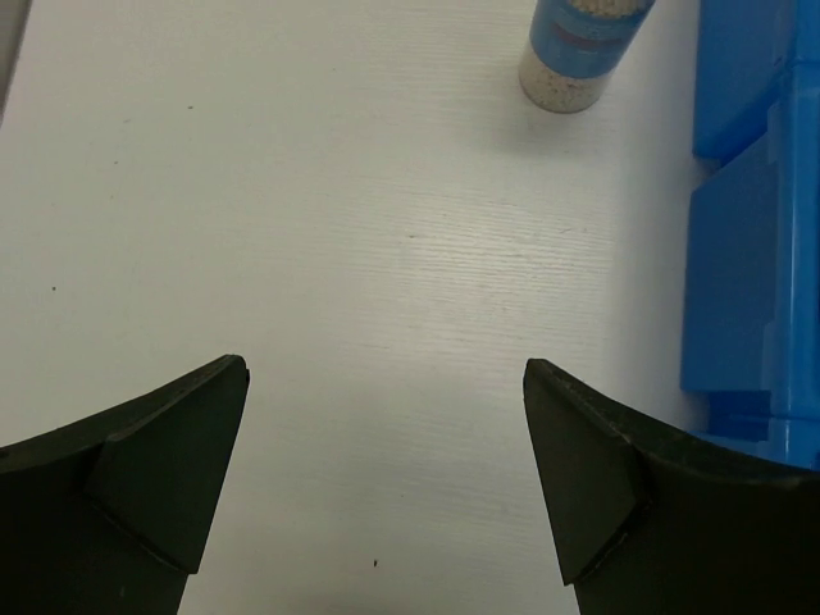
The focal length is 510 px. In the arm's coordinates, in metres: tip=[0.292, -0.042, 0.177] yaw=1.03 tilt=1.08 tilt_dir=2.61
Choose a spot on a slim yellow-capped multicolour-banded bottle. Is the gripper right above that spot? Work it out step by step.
Slim yellow-capped multicolour-banded bottle: at (579, 37)
Where the gripper would land: (397, 391)
Error right in the picture: about 0.097 m
Error up in the picture: about 0.182 m
Picture right, in the arm's axes = (cos(yaw), sin(yaw)) = (cos(1.03), sin(1.03)) = (0.515, 0.857)
Picture up, in the arm's axes = (-sin(yaw), cos(yaw)) = (-0.857, 0.515)
Move = error right * picture right + error up * picture up = 0.097 * (0.515, 0.857) + 0.182 * (-0.857, 0.515) = (-0.106, 0.177) m
Goal = tip + move = (0.292, -0.042) + (-0.106, 0.177) = (0.186, 0.135) m
Length of the move = sqrt((-0.106)^2 + 0.177^2) = 0.206 m
Lined up (within 0.02 m)? 0.206 >= 0.02, so no
